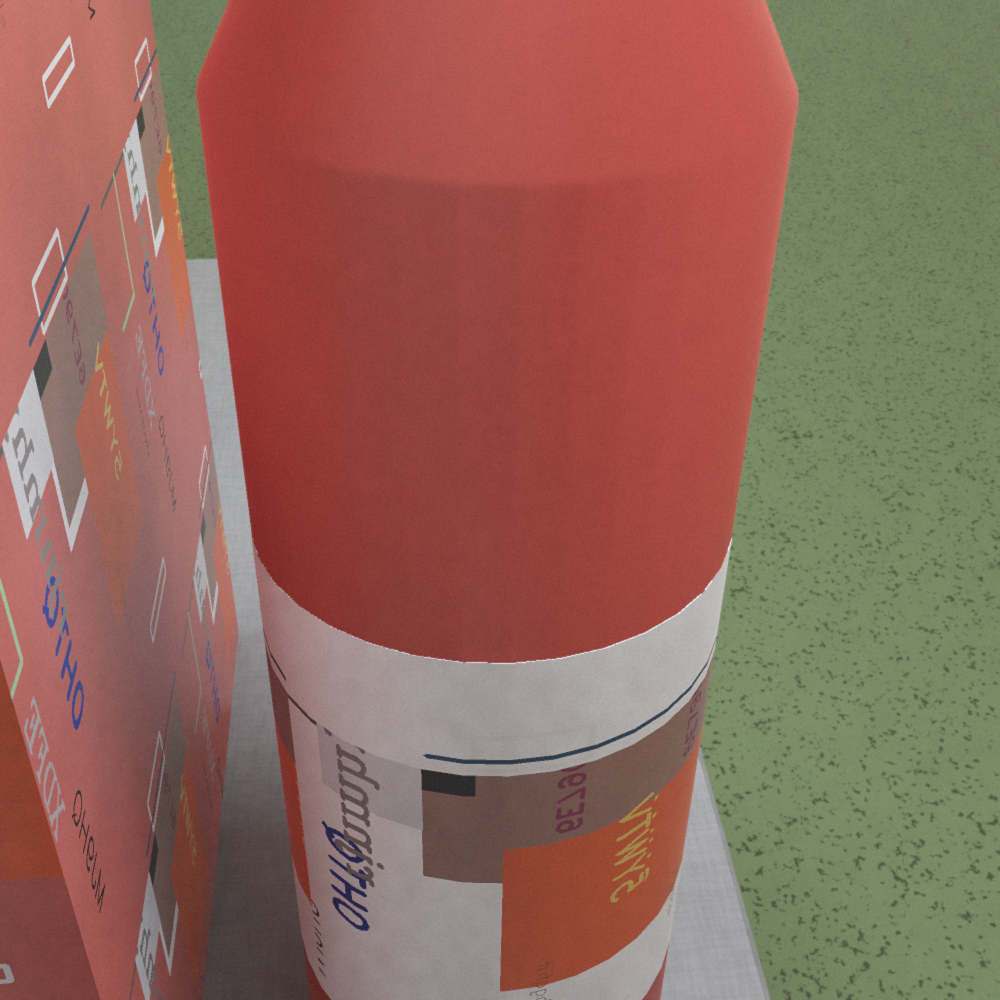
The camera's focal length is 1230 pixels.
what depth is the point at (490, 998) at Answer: approx. 243 millimetres
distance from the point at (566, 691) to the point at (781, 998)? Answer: approx. 1021 millimetres
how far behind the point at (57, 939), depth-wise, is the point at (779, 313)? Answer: approx. 2017 millimetres
